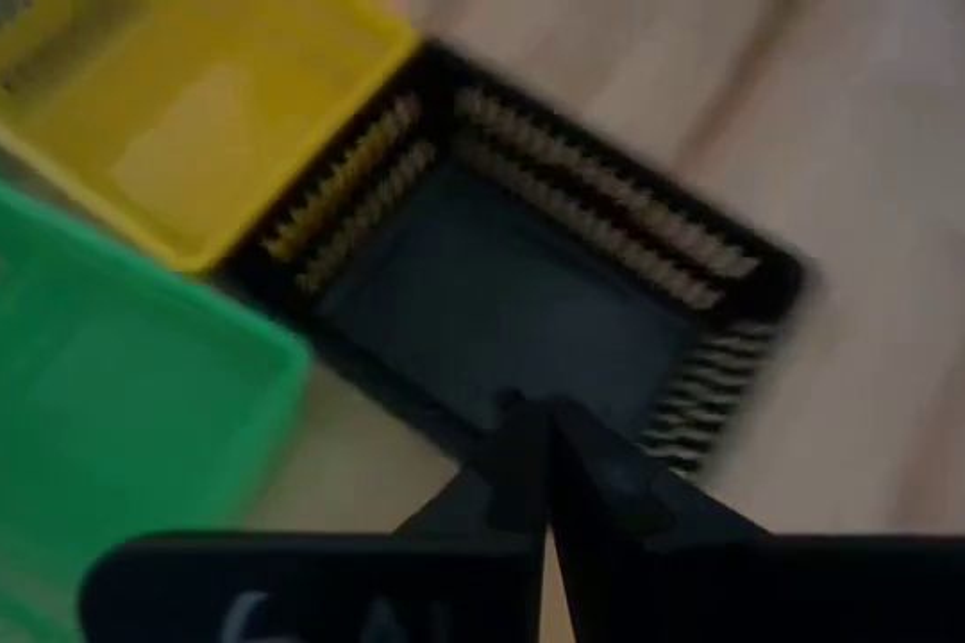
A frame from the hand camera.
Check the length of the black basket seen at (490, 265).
about 6.3 in
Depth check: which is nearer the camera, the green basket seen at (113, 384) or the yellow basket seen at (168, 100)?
the green basket
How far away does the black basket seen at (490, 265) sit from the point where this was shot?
about 9.1 in
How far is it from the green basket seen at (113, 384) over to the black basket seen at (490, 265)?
about 5.8 in
